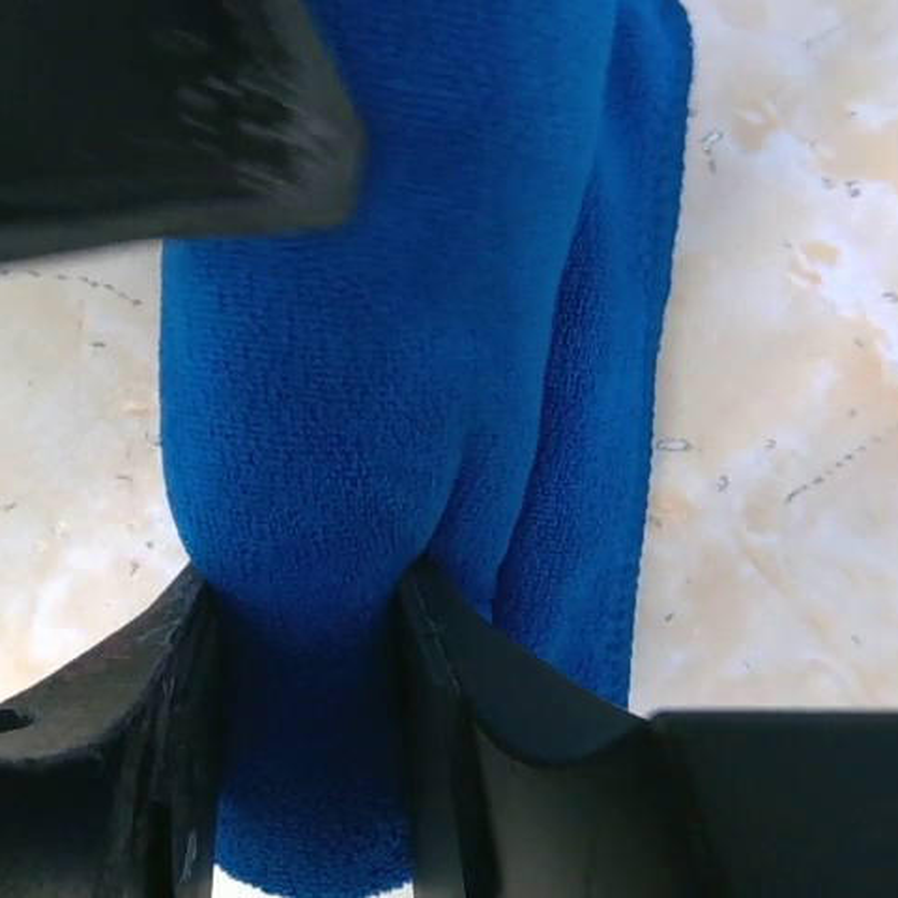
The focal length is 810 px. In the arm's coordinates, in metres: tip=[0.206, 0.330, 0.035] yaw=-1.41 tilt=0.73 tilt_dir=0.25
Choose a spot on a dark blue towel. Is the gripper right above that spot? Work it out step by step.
Dark blue towel: at (410, 354)
Where the gripper would land: (321, 565)
Error right in the picture ≈ 0.015 m
Error up in the picture ≈ 0.040 m
Picture right, in the arm's axes = (cos(yaw), sin(yaw)) = (cos(-1.41), sin(-1.41)) = (0.160, -0.987)
Picture up, in the arm's axes = (-sin(yaw), cos(yaw)) = (0.987, 0.160)
Move = error right * picture right + error up * picture up = 0.015 * (0.160, -0.987) + 0.040 * (0.987, 0.160) = (0.042, -0.008) m
Goal = tip + move = (0.206, 0.330) + (0.042, -0.008) = (0.248, 0.322) m
Distance to move = sqrt(0.042^2 + (-0.008)^2) = 0.043 m
Lined up (within 0.02 m)? 0.043 >= 0.02, so no
